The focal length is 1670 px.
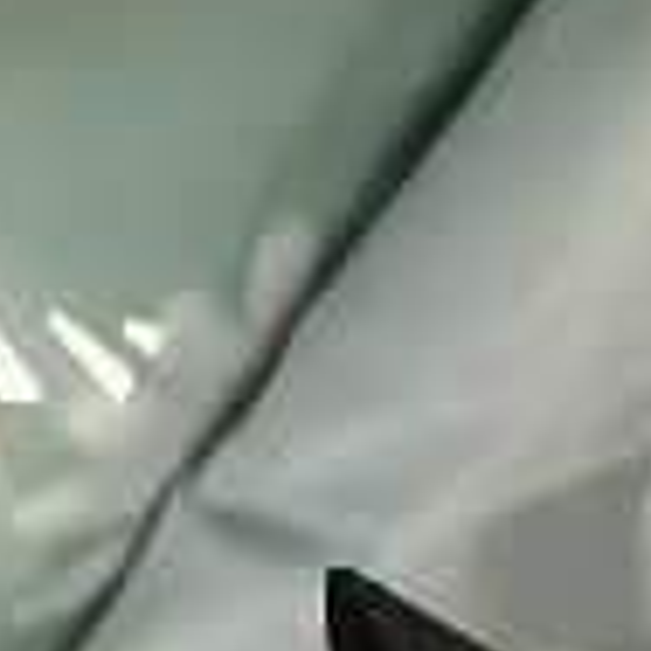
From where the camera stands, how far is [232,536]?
301 mm

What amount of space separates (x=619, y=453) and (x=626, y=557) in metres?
0.047

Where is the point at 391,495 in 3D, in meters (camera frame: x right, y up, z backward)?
(0.012, -0.032, -0.319)

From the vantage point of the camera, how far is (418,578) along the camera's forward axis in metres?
0.360

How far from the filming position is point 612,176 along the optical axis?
1.005 feet

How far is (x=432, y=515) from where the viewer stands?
1.090 feet

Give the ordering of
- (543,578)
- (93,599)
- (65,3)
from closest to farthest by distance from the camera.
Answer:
(65,3)
(93,599)
(543,578)

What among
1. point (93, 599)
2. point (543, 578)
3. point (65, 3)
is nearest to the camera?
point (65, 3)

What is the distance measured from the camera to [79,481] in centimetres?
26.9

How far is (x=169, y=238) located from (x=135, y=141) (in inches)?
0.82

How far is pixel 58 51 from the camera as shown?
0.698 ft

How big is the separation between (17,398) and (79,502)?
0.032 meters

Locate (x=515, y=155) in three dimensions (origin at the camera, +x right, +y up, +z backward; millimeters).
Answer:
(32, 29, -288)

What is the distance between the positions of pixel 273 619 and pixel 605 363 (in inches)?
3.48

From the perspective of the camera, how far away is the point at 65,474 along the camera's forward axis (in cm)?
26.6

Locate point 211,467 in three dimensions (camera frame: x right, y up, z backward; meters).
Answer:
(-0.020, -0.025, -0.287)

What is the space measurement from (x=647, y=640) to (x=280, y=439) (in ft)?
0.678

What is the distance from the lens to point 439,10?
9.98 inches

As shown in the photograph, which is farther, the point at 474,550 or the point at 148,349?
the point at 474,550

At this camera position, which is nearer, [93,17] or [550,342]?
[93,17]

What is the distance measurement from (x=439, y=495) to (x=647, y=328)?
6.0cm

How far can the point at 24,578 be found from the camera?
27.6cm
